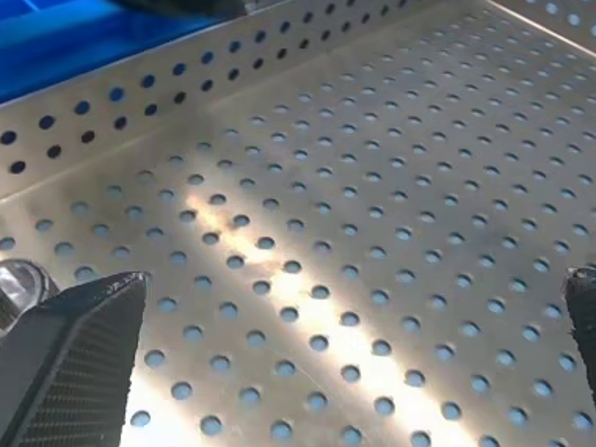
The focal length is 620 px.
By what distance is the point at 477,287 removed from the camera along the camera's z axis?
25.4 centimetres

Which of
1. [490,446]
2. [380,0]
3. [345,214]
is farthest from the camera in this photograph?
[380,0]

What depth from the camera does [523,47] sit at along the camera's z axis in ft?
1.251

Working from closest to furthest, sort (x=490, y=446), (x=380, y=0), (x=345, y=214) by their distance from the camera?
(x=490, y=446) → (x=345, y=214) → (x=380, y=0)

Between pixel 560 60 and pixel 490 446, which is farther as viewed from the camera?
pixel 560 60

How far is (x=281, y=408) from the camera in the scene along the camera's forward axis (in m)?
0.213

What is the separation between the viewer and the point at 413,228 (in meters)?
0.271

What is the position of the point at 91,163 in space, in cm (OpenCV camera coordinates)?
(-9.3, -2.7, 27.8)

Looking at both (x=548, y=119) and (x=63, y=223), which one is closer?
(x=63, y=223)

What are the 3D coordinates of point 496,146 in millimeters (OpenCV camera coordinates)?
(100, -39, 313)

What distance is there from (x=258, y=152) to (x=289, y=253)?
61mm

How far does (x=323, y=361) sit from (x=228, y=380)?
0.116 feet

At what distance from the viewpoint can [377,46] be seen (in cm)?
36.7

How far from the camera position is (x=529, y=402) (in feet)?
0.724

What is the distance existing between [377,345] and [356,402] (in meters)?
0.027

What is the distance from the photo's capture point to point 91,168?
0.909 feet

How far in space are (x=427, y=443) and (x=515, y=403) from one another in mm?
36

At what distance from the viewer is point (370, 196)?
28.2 cm

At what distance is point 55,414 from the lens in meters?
0.066

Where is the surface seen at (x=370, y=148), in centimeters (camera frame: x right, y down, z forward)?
(3.6, -3.7, 30.8)

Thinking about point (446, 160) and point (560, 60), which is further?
point (560, 60)

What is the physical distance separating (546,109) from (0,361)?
0.328m

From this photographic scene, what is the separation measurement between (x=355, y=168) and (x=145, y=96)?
0.334 ft
